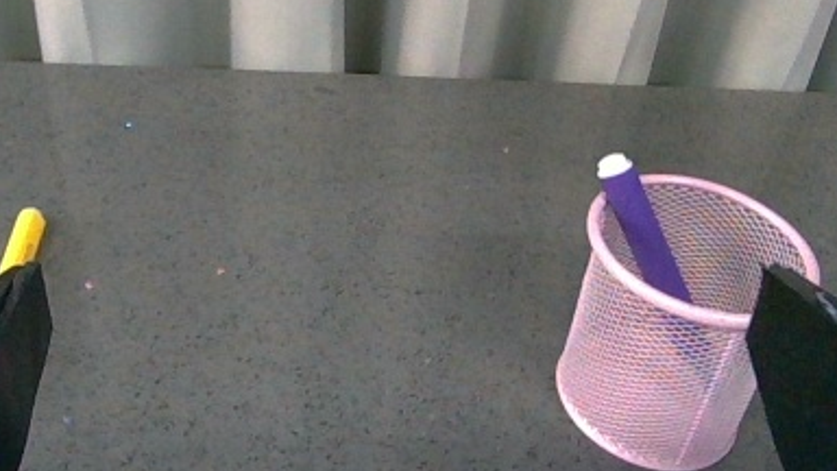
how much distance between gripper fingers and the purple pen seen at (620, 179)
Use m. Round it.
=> 0.28
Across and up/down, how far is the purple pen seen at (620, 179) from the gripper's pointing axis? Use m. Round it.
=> right by 0.12, down by 0.13
